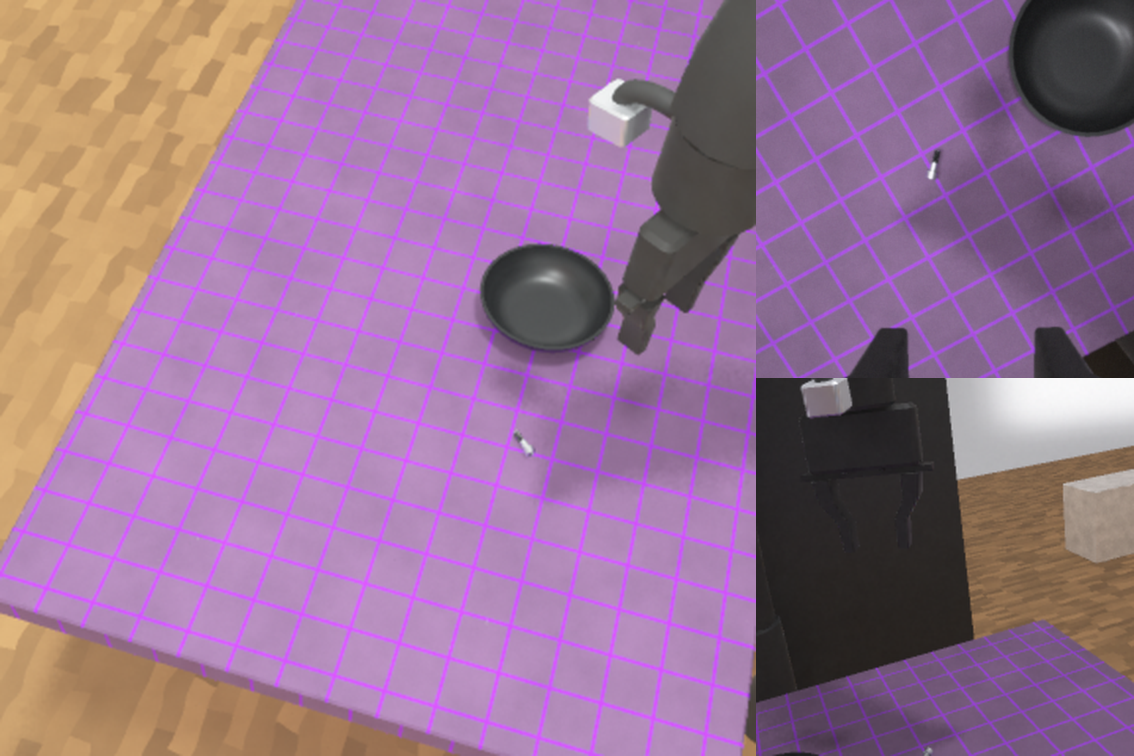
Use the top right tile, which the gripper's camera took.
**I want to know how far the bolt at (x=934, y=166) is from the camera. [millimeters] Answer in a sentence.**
The bolt at (x=934, y=166) lies at roughly 320 mm from the camera.

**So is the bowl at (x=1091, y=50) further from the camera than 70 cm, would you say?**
nope

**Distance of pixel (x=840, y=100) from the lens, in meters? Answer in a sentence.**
From the lens, pixel (x=840, y=100) is about 0.328 m away.

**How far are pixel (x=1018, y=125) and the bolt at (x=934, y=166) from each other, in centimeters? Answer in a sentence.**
The bolt at (x=934, y=166) lies at a distance from pixel (x=1018, y=125) of about 7.4 cm.

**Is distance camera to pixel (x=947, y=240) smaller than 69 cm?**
yep

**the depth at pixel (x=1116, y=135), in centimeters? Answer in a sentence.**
From the lens, pixel (x=1116, y=135) is about 31.6 cm away.

